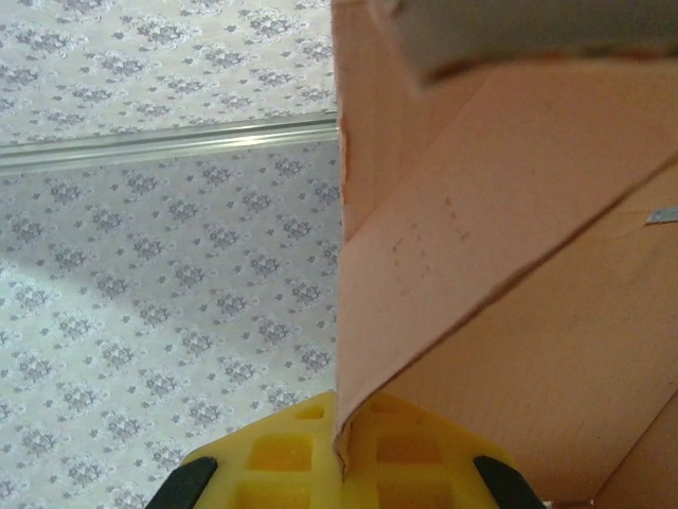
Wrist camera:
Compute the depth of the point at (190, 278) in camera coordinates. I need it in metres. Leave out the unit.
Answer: 0.712
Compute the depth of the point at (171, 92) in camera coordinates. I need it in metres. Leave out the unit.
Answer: 0.607
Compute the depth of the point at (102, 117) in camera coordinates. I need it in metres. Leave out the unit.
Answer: 0.643
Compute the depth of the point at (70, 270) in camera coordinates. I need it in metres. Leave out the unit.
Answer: 0.696
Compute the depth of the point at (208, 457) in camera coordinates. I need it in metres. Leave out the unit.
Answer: 0.064
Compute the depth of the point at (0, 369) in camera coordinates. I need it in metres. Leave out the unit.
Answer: 0.662
